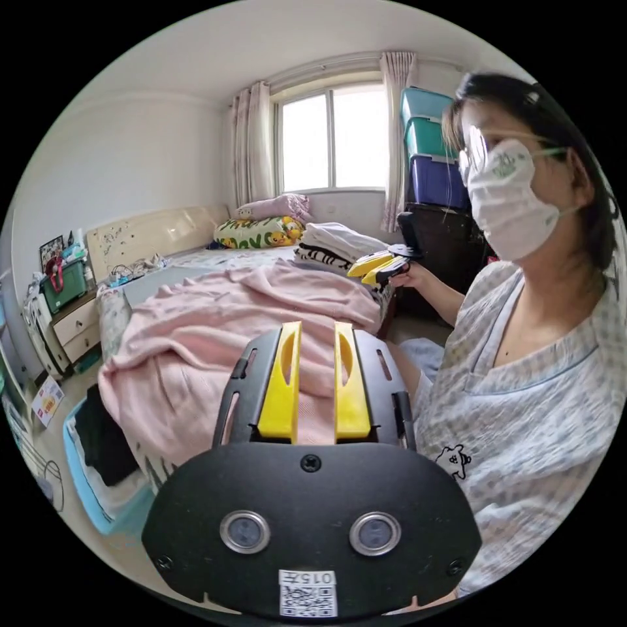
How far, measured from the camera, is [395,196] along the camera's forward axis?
1.83 m

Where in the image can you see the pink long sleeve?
(216, 327)

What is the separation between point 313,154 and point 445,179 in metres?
2.33

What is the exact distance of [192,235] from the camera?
2.66m

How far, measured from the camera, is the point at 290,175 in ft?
8.96

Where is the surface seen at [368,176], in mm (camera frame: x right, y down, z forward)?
(792, -2148, 2192)

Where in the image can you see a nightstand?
[72,320]

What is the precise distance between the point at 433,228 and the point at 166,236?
3.71 metres

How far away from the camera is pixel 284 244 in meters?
2.19

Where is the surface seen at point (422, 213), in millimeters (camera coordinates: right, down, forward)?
(996, -981, 1360)

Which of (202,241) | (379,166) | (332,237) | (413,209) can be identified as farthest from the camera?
(202,241)

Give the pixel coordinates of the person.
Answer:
(522, 366)

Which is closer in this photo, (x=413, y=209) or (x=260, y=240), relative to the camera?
(x=413, y=209)

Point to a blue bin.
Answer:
(97, 477)

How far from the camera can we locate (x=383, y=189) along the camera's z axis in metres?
2.02

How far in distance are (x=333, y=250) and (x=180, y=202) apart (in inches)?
128.10

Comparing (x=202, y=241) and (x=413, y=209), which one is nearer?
(x=413, y=209)

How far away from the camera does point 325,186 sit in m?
2.58

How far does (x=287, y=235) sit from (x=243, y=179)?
178.4cm

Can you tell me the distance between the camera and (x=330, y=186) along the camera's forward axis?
2.52m

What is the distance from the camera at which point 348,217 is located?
95.22 inches
